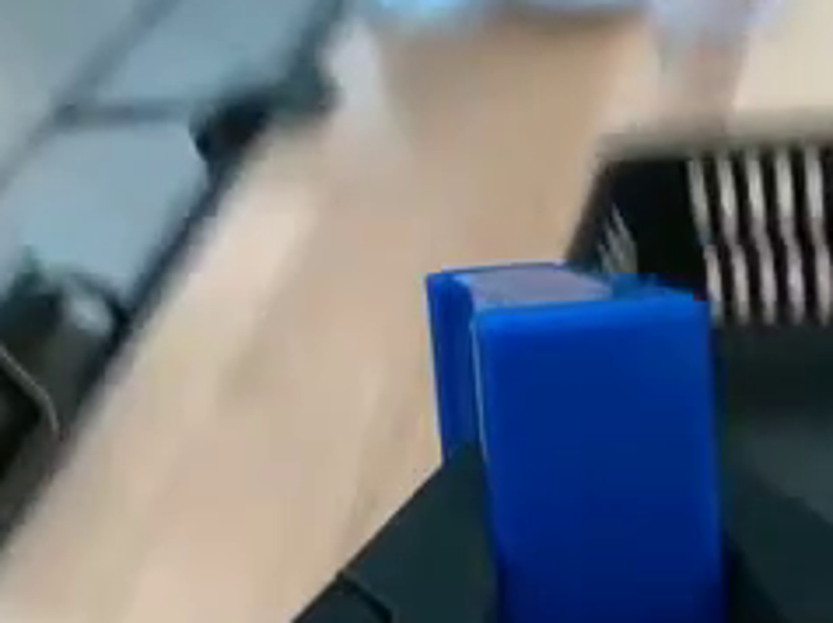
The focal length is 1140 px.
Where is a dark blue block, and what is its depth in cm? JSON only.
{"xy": [572, 530], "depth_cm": 7.9}
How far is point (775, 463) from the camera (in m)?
0.256
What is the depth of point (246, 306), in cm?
36.5
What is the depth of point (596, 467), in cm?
8.0
